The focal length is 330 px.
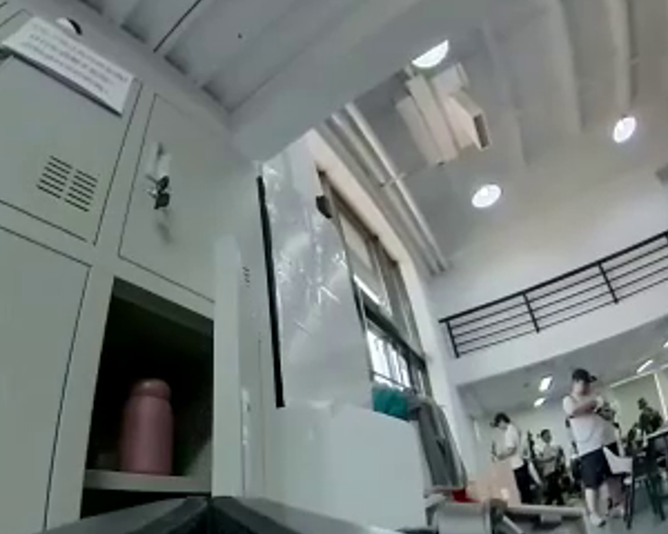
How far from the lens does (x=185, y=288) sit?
412mm

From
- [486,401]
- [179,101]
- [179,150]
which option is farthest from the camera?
[486,401]

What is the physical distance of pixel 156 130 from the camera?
20.29 inches

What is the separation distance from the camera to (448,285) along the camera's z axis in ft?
21.04

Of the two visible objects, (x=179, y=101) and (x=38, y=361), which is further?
(x=179, y=101)

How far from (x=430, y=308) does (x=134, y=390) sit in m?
6.09

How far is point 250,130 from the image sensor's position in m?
1.56

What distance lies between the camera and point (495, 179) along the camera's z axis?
557.1cm

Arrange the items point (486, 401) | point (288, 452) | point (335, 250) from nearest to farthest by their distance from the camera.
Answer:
point (288, 452), point (335, 250), point (486, 401)

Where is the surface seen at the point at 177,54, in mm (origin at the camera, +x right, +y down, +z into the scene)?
(-646, -1045, 1394)

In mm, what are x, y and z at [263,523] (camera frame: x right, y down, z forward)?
(-15, 71, 76)

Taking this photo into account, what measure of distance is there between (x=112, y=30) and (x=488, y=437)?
6542 mm

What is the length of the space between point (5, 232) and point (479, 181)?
6.11 m

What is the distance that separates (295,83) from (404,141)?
375.9cm

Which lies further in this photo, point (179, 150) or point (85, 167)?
point (179, 150)

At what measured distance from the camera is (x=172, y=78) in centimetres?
137.1

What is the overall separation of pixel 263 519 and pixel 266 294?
0.51 metres

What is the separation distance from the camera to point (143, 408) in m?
0.36

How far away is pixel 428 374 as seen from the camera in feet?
17.17

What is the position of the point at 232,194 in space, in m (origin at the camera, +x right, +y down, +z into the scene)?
(-0.188, -0.146, 0.641)

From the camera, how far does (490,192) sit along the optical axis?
5753 millimetres

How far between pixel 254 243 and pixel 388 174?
4804 mm
